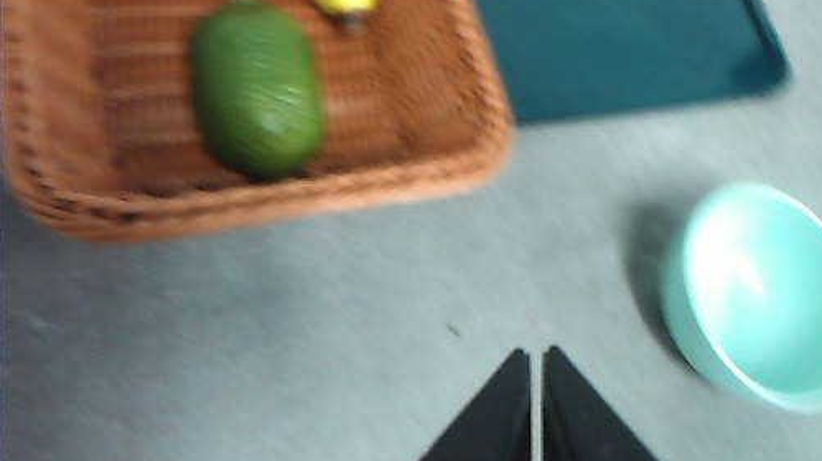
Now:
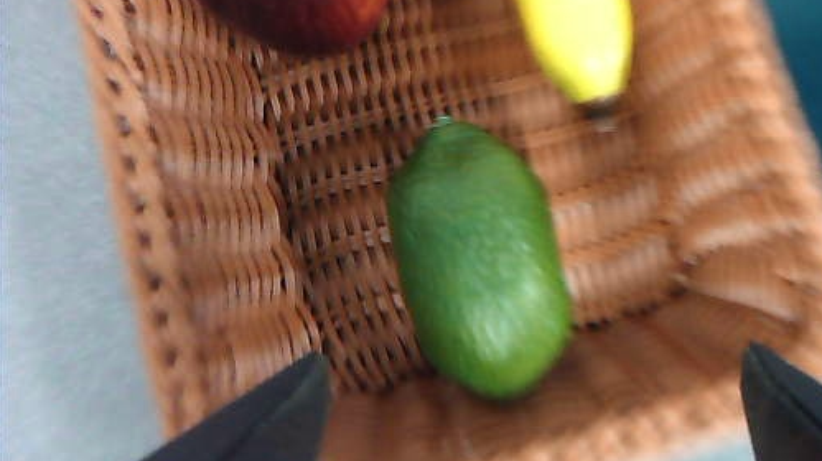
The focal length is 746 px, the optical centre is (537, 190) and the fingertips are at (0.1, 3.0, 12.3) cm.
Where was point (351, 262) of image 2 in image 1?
[150, 105]
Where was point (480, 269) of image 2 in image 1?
[264, 73]
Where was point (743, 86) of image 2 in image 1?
[447, 4]
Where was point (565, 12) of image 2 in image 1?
out of view
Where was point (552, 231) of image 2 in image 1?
[315, 69]
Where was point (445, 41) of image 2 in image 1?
out of view
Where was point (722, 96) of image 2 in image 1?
[434, 12]
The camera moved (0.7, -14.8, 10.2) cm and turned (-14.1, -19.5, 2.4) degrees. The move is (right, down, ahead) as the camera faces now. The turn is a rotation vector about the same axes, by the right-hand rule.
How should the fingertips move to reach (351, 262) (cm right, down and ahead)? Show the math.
In image 1: (150, 105)
Lens distortion: small
Corrected for the turn = (150, 105) rotated by (14.1, 19.5, -2.4) degrees = (415, -61)
Disparity in y = -61 − 262 = -323 px
Pixels from centre = -61 − 190 = -251 px
Depth = (focal length × move down − pixels from centre × move ahead) ÷ disparity = (746 × (-14.8) − (-251) × 10.2) ÷ (-323) = (-11040.8 − (-2560.2)) ÷ (-323) = -8480.6 ÷ (-323) = 26.3 cm
Right of the camera = (x − centre x) × depth ÷ focal length = (351 − 537) × 26.3 ÷ 746 = -6.6 cm
Down from the camera = (y − centre y) × depth ÷ focal length = (262 − 190) × 26.3 ÷ 746 = 2.5 cm
From the fingertips = (right, down, depth) − fingertips = (-6.6, 2.5, 26.3) − (0.1, 3.0, 12.3) = (-6.7, -0.5, 14.0) cm
Between the fingers? no
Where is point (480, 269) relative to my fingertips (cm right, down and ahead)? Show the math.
In image 1: (264, 73)
Lens distortion: small
Corrected for the turn = (264, 73) rotated by (14.1, 19.5, -2.4) degrees = (513, -107)
Disparity in y = -107 − 269 = -376 px
Pixels from centre = -107 − 190 = -297 px
Depth = (focal length × move down − pixels from centre × move ahead) ÷ disparity = (746 × (-14.8) − (-297) × 10.2) ÷ (-376) = (-11040.8 − (-3029.4)) ÷ (-376) = -8011.4 ÷ (-376) = 21.3 cm
Right of the camera = (x − centre x) × depth ÷ focal length = (480 − 537) × 21.3 ÷ 746 = -1.6 cm
Down from the camera = (y − centre y) × depth ÷ focal length = (269 − 190) × 21.3 ÷ 746 = 2.3 cm
From the fingertips = (right, down, depth) − fingertips = (-1.6, 2.3, 21.3) − (0.1, 3.0, 12.3) = (-1.7, -0.7, 9.0) cm
Between the fingers? no
